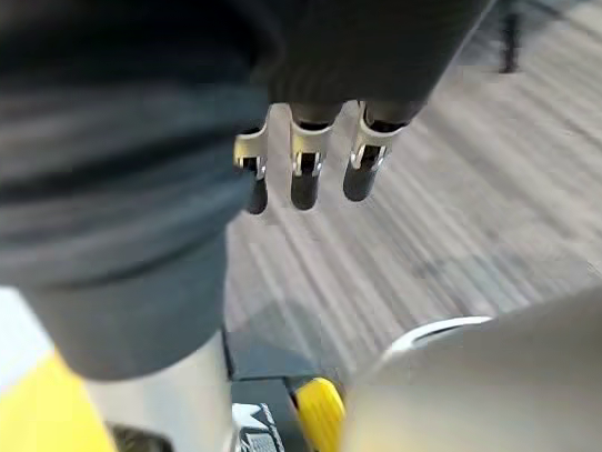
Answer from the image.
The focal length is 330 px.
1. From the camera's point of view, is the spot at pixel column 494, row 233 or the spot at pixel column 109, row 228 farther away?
the spot at pixel column 494, row 233
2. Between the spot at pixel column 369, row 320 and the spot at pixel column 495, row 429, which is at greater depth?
the spot at pixel column 369, row 320
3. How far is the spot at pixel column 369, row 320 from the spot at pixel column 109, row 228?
around 61.3 centimetres
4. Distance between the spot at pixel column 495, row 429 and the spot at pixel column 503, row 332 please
around 2.6 centimetres
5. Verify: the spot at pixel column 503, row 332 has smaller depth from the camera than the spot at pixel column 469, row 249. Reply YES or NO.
YES
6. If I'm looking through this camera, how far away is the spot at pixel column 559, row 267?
around 53.9 centimetres
